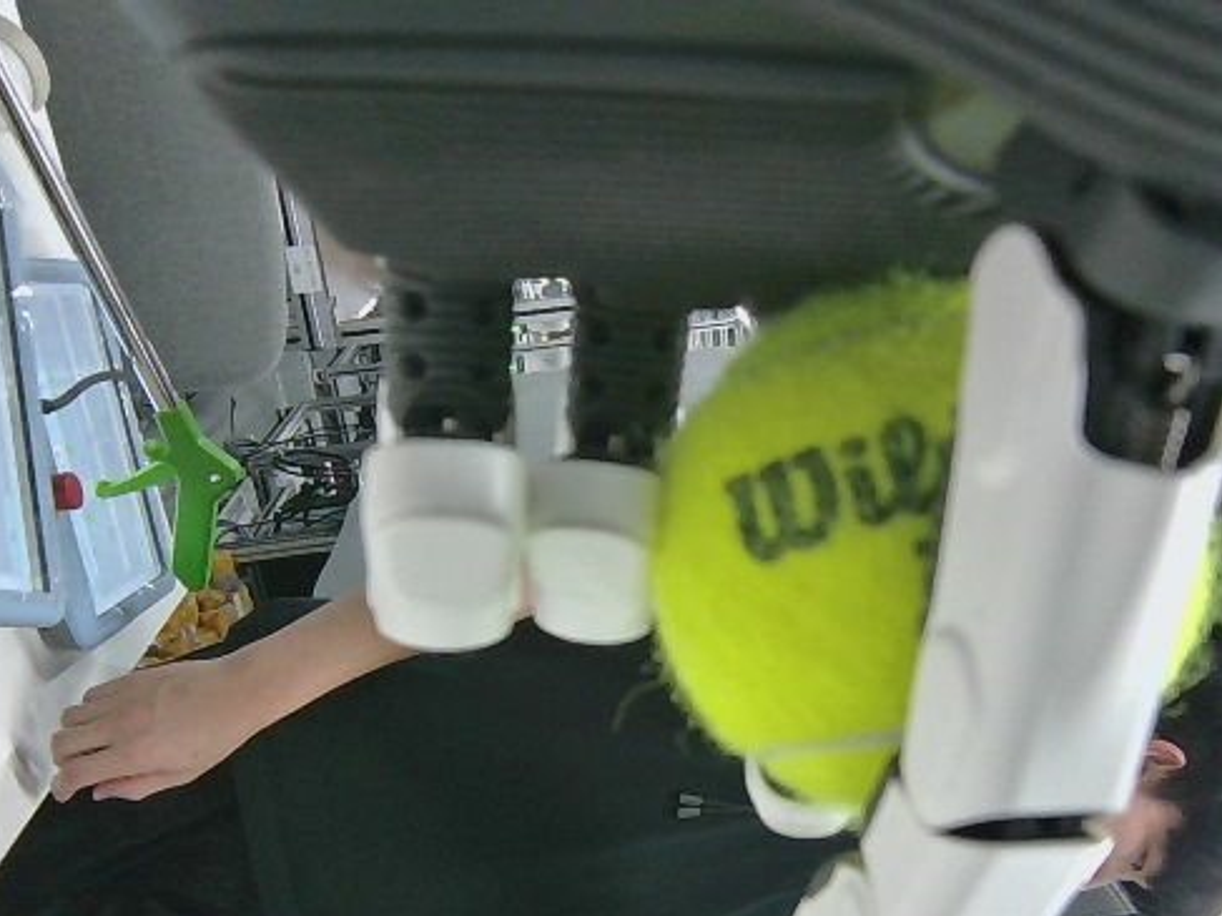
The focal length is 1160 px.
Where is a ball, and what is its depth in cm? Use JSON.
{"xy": [861, 538], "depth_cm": 10.4}
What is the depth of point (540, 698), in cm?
96.2
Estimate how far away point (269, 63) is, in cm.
7.9
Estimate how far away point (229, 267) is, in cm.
128.2
